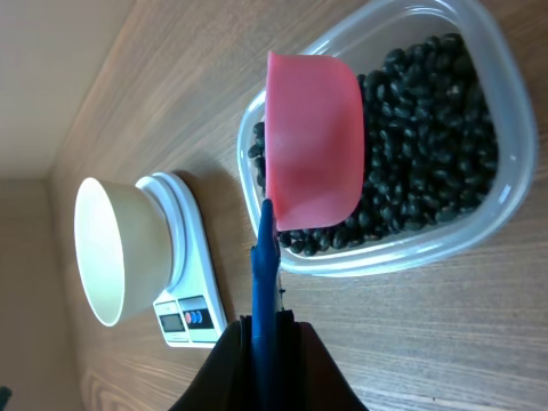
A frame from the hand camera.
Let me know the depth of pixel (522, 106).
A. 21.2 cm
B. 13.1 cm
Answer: B
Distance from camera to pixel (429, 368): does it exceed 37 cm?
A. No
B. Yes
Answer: A
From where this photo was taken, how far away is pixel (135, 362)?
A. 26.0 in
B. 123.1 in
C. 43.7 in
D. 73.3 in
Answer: A
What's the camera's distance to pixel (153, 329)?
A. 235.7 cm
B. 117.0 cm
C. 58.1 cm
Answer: C
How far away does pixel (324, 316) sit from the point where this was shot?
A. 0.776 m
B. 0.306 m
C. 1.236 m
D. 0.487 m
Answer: B
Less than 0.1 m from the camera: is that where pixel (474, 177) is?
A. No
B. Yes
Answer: A
